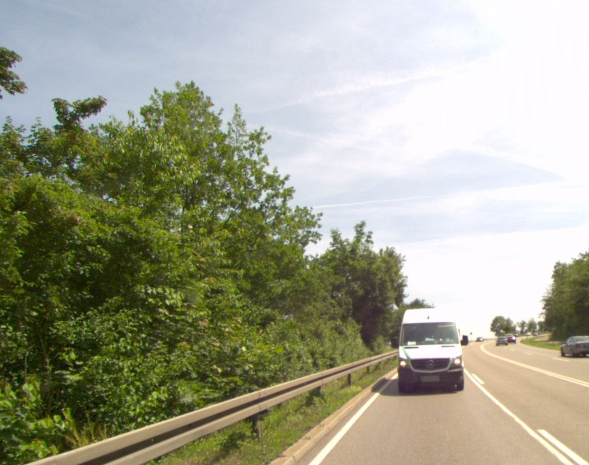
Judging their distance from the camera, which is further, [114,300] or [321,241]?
[321,241]

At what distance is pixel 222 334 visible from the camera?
1128 centimetres

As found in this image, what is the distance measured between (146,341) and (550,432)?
6.86 m

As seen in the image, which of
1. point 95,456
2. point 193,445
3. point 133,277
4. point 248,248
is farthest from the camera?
point 248,248

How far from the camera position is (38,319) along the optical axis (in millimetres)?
7190

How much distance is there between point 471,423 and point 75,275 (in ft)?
22.6

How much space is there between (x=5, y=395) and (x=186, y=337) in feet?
10.3

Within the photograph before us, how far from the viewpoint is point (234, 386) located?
8376 mm

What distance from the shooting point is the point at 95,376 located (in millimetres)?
6308

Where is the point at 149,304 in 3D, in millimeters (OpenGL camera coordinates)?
(-2417, -1318, -8852)

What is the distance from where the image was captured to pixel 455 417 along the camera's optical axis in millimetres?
8451

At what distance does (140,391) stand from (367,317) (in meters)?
25.8

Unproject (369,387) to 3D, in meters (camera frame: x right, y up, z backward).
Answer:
(2.37, -4.94, -14.12)

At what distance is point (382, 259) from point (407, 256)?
364 cm

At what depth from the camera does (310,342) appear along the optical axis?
58.7ft

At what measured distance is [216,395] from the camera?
29.0 feet

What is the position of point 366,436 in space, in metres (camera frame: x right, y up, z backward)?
(1.19, -3.47, -7.36)

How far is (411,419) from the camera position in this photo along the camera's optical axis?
8.65 metres

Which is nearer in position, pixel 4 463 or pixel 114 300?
pixel 4 463

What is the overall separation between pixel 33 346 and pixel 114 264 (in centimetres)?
165

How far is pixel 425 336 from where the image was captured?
45.9ft

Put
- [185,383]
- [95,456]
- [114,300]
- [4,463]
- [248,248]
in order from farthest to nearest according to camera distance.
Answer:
[248,248] → [185,383] → [114,300] → [95,456] → [4,463]
